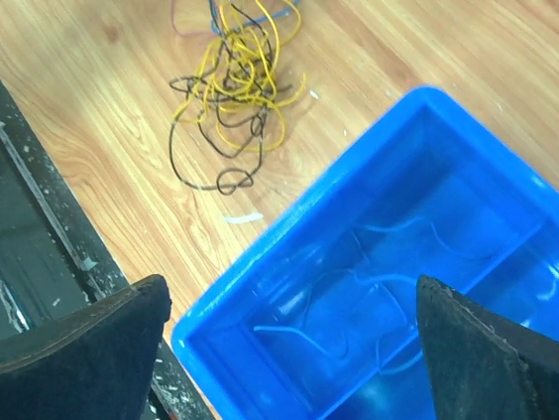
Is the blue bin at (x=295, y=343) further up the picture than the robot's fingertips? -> No.
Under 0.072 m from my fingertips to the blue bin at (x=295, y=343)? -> No.
